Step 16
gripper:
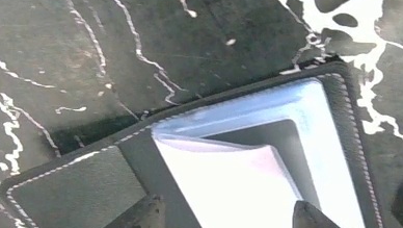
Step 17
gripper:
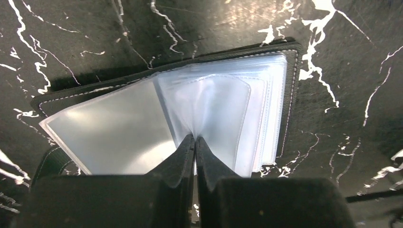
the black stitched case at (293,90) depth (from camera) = 0.138 meters
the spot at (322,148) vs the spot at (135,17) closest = The spot at (135,17)
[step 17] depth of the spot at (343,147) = 0.184 meters
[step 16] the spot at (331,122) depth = 0.175 meters
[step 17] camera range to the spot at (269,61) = 0.121 meters
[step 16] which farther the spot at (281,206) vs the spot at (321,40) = The spot at (281,206)
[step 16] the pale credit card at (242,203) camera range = 0.201 meters
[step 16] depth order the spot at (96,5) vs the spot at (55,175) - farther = The spot at (55,175)
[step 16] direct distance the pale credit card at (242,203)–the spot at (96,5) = 0.102 meters
